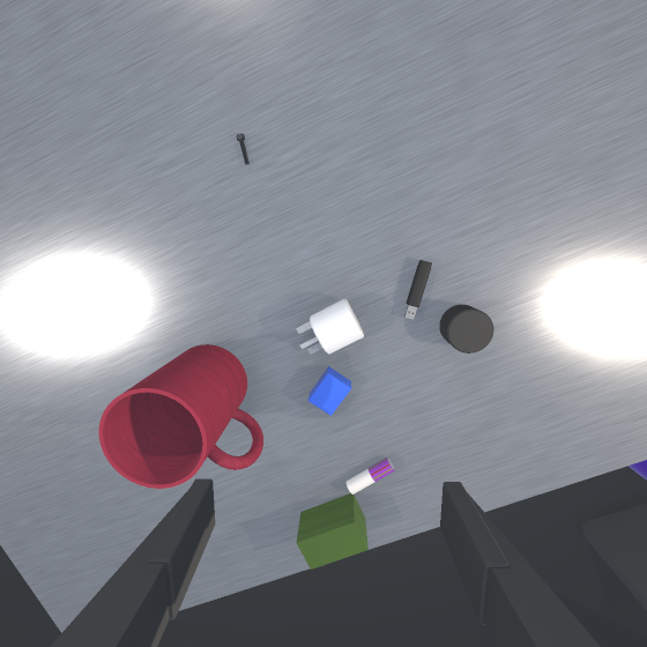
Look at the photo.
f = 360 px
what is distance of the point at (240, 156) to the camera
Answer: 313 millimeters.
between the bolt at (240, 140) and the battery at (370, 475) which is further from camera
Answer: The battery.
How far off is the cylinder at (466, 328) from whoever took this picture?
Answer: 307 millimeters.
How far is the point at (240, 156) to the bolt at (240, 140)?
Answer: 13 millimeters.
Taking depth into account, what's the distance between the charger at (332, 328) and the plug at (417, 288)?
Answer: 85 millimeters.
Could you work out the distance between the point at (586, 519) and the point at (560, 60)?
Answer: 1709 millimeters.
